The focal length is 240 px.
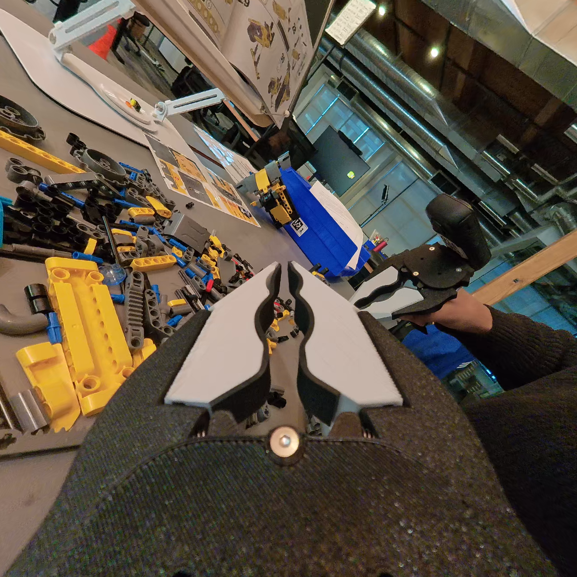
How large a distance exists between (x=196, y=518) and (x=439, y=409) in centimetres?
5.9

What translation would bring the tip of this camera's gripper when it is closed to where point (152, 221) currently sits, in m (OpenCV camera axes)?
(-0.126, -0.047, 0.071)

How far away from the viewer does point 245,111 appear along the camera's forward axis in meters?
0.366

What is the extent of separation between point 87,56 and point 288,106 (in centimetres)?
31.7

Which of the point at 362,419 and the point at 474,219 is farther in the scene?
the point at 474,219

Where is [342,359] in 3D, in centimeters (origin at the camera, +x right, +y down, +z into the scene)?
(1.7, 2.2, 7.6)

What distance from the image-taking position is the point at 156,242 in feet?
0.630

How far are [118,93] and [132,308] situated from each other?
371mm

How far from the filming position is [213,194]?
387mm

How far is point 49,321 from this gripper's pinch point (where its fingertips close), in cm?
12.4

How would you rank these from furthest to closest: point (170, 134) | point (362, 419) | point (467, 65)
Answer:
point (467, 65) → point (170, 134) → point (362, 419)

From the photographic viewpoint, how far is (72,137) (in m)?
0.212

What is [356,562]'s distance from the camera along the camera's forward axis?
0.124ft

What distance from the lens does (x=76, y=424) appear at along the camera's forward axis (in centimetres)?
10.2

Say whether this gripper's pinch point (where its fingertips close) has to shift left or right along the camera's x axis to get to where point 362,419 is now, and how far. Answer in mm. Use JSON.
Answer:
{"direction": "right", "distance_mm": 19}

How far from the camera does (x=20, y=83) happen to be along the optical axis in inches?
8.59

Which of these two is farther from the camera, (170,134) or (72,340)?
(170,134)

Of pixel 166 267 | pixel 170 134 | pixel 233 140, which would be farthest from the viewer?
pixel 233 140

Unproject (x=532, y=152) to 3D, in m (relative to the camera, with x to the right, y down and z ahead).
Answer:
(3.283, -1.828, 3.255)

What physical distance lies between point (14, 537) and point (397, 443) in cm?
12.2

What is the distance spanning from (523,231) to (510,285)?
8.610 feet

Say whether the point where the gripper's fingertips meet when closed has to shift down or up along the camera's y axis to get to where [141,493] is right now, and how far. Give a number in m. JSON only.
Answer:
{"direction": "down", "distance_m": 0.052}

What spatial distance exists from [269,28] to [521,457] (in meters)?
0.518

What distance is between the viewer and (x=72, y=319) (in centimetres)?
12.0

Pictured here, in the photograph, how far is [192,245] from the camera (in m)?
0.235

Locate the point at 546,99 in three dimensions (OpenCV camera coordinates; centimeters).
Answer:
(282.1, -206.5, 264.7)
